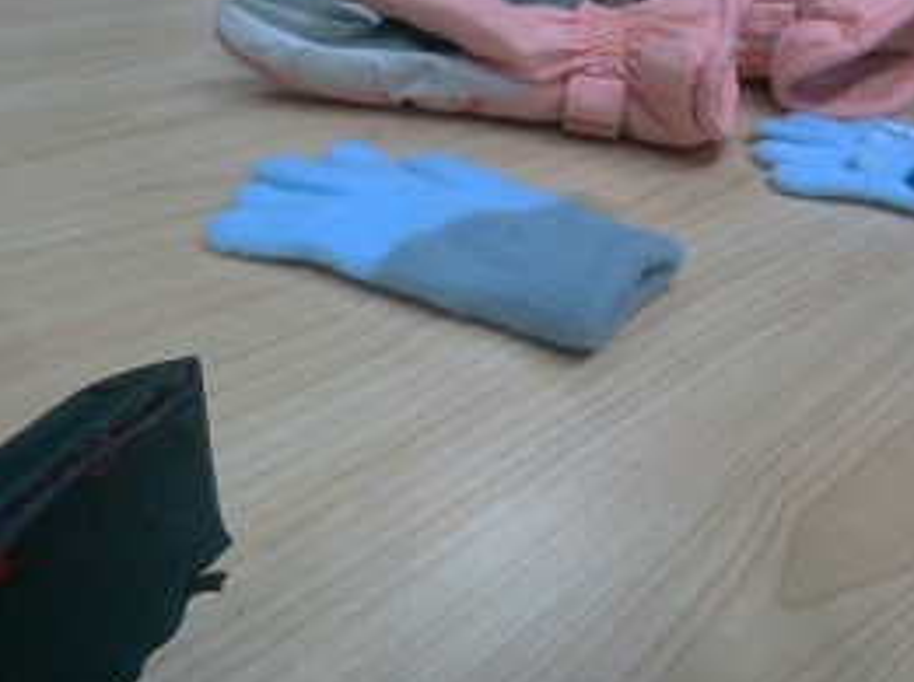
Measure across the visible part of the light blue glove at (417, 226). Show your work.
Actual size ≈ 13.4 cm
Opposite edges: (253, 181), (658, 293)
Size in pixels = √((658 − 253)² + (293 − 181)²) = 420 px
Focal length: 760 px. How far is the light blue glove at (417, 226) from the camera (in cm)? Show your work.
Depth = focal length × actual size ÷ size in pixels = 760 × 13.4 ÷ 420 = 24.2 cm
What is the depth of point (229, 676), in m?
0.13
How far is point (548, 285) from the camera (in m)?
0.20
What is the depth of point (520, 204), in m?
0.24
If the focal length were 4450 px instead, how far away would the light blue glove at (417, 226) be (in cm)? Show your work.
Depth = focal length × actual size ÷ size in pixels = 4450 × 13.4 ÷ 420 = 142.0 cm
